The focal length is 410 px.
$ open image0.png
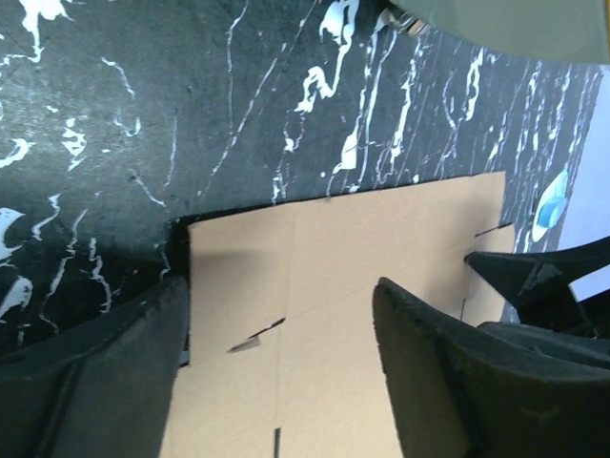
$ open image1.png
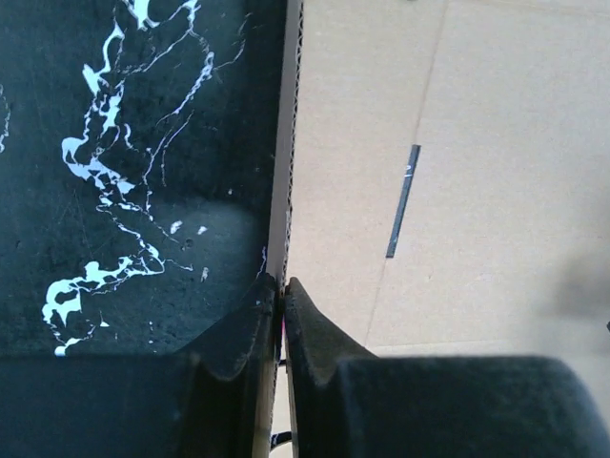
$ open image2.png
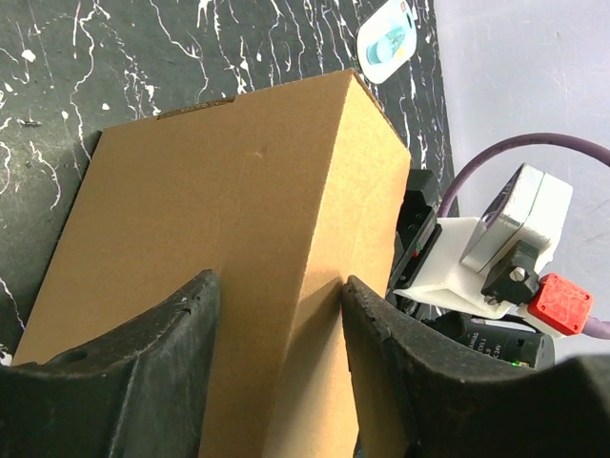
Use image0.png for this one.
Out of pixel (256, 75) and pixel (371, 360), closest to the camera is pixel (256, 75).
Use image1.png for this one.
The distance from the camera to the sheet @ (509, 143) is 19.8 cm.
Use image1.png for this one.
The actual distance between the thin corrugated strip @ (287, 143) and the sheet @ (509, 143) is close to 10.6 cm.
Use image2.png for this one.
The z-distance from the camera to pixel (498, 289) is 17.8 cm.
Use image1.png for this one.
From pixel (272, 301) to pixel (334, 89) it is 9.5 cm.
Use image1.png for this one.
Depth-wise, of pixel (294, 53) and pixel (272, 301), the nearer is pixel (272, 301).
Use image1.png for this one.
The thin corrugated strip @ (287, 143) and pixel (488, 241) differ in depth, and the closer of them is the thin corrugated strip @ (287, 143).
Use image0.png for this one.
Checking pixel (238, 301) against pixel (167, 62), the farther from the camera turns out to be pixel (238, 301).
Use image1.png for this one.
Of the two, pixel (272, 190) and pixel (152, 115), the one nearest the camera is pixel (152, 115).
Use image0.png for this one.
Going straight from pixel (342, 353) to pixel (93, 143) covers 18.3 cm.
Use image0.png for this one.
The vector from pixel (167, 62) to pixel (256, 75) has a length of 3.8 cm.
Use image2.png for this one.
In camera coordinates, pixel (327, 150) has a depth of 13.6 cm.
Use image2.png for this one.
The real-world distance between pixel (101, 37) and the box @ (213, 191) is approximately 17.4 cm.
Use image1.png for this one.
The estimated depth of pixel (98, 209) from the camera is 17.1 cm.
